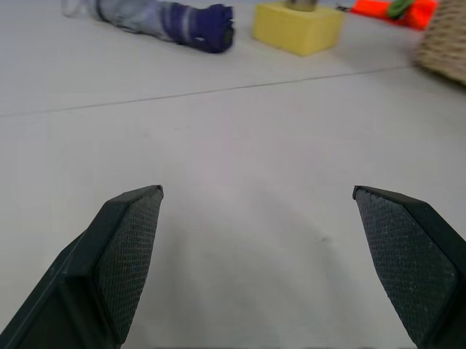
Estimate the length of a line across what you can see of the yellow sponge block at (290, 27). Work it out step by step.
Real size: about 12.7 cm
Edge pixels: (254, 21), (339, 35)
Apparent size = sqrt((339 - 254)^2 + (35 - 21)^2) = 86 px
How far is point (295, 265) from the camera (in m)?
0.139
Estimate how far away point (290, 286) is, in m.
0.132
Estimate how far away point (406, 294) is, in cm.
7.3
